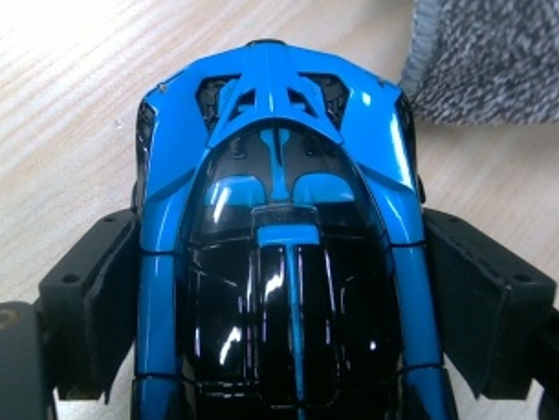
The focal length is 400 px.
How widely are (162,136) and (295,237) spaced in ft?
0.119

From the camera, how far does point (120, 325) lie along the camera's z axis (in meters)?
0.071

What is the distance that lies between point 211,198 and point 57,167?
63 mm

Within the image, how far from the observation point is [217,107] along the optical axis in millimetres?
85

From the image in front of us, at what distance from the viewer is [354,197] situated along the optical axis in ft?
0.266

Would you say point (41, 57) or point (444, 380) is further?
point (41, 57)

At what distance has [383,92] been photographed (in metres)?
0.091

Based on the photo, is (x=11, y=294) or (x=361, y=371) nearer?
(x=361, y=371)

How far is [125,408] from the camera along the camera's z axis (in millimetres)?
88

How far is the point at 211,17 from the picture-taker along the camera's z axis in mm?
133

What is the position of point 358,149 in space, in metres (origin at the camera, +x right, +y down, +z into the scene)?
(0.016, -0.013, 0.085)

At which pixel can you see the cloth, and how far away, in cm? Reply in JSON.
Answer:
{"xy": [519, 50], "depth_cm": 10.3}

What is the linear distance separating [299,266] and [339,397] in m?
0.022

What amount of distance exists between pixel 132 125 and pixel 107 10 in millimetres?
47

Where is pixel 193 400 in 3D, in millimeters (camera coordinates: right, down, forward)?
(-15, 34, 69)

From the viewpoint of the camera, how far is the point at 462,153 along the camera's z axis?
4.92 inches

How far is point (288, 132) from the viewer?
3.32 inches
